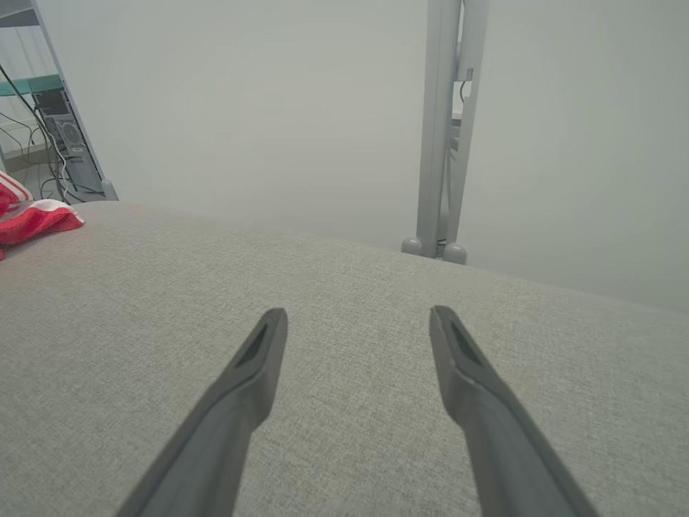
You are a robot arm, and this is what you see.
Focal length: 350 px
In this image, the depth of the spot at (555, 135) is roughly 18.3 inches.
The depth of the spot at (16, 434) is 6.9 inches.
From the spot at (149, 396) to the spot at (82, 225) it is 13.7 inches.
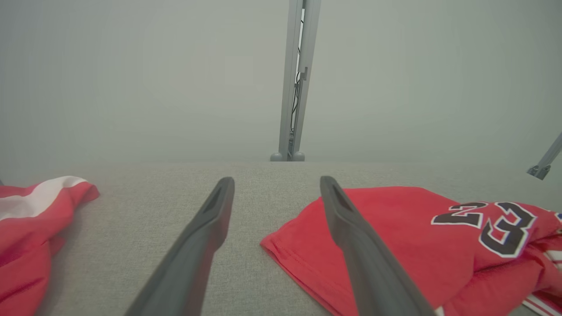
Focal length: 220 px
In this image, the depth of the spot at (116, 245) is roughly 8.8 inches.
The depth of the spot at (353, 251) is 2.8 inches.
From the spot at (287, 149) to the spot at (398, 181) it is 15.6 inches.
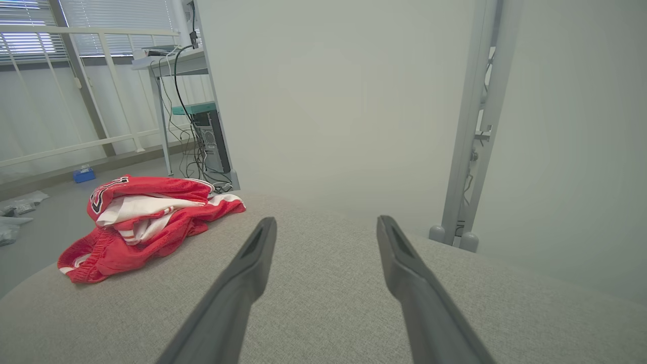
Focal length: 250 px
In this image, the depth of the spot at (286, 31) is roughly 27.8 inches.
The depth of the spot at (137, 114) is 82.0 inches.
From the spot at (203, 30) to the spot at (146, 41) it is 54.6 inches.
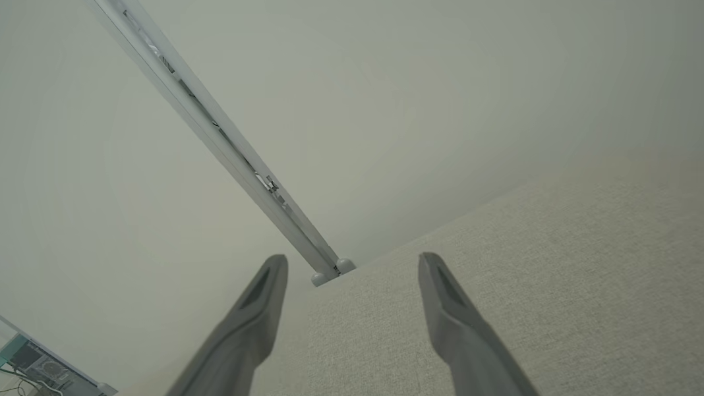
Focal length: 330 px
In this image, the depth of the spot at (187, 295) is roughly 33.1 inches.
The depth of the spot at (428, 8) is 22.1 inches.
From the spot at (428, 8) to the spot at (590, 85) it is 12.4 inches.
